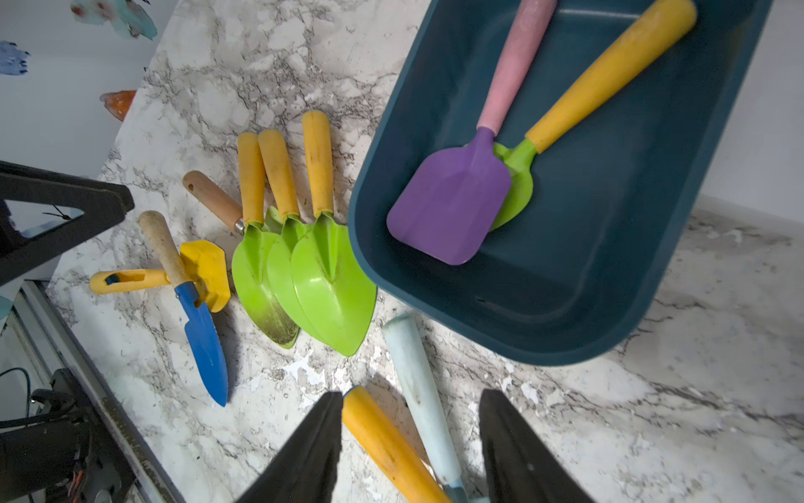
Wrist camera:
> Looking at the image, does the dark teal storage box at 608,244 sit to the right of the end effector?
Yes
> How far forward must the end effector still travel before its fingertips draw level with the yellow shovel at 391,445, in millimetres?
52 mm
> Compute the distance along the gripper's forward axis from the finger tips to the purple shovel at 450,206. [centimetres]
13.2 cm
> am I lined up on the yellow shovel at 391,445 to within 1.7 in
No
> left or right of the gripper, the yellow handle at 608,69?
Right
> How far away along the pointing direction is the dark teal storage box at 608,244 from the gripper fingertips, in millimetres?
99 mm
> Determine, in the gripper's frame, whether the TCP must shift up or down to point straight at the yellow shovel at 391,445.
Down
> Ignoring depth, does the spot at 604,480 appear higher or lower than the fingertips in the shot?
Lower
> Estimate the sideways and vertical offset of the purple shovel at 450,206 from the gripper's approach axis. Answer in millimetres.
Right by 32 mm, then up by 24 mm
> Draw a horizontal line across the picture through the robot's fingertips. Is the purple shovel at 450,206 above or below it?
Above
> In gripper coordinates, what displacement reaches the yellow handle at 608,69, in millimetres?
Right by 121 mm, then up by 102 mm, then forward by 134 mm
